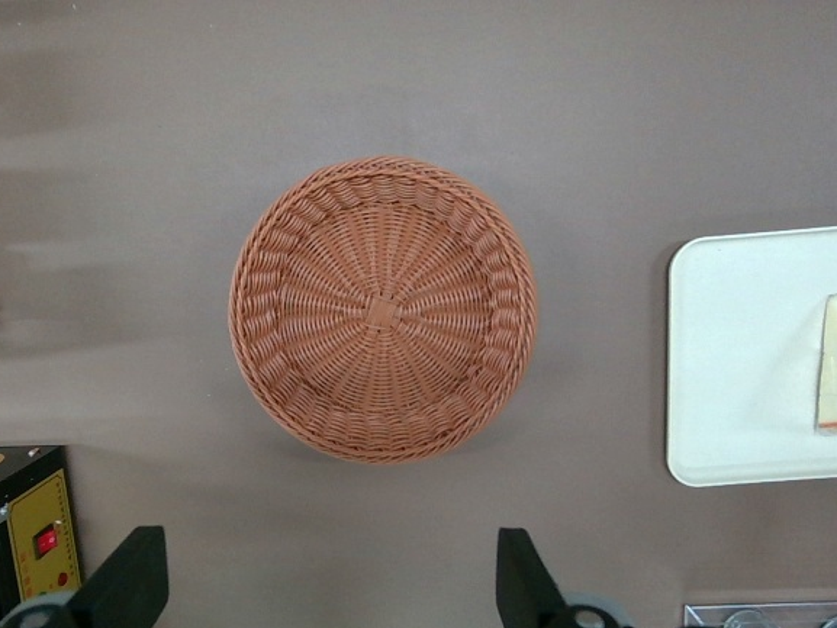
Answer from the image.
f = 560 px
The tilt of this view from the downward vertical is 7°.
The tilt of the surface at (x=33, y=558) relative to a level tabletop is 90°.
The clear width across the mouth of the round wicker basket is 27.4 centimetres.
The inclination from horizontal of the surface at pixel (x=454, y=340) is 1°.
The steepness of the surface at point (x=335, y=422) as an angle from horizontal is 48°.
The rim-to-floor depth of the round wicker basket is 4.5 centimetres.
